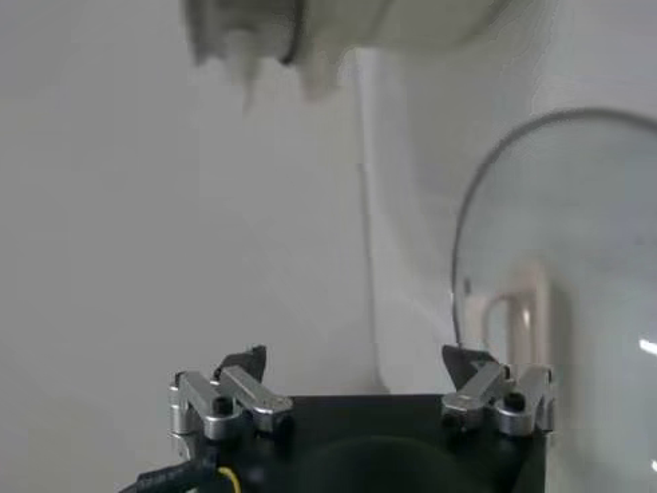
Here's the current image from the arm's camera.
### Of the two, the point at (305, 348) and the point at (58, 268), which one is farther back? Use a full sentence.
Measured from the camera, the farther of the point at (305, 348) and the point at (58, 268) is the point at (305, 348).

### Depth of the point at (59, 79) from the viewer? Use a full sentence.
Relative to the camera, the point at (59, 79) sits at a depth of 56.6 centimeters.

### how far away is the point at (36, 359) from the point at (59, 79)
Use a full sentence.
The distance of the point at (59, 79) from the point at (36, 359) is about 38.0 centimeters.

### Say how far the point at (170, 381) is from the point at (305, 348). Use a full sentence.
The direct distance between the point at (170, 381) and the point at (305, 348) works out to 20.8 centimeters.

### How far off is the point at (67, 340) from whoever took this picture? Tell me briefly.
The scene depth at the point at (67, 340) is 61.6 centimeters.

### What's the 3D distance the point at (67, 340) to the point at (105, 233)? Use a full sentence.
A string stretched from the point at (67, 340) to the point at (105, 233) would measure 16.2 centimeters.

